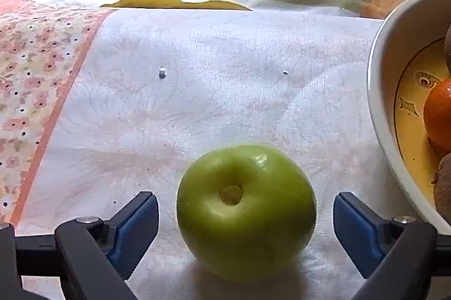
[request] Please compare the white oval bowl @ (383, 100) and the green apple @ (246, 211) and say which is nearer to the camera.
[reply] the green apple
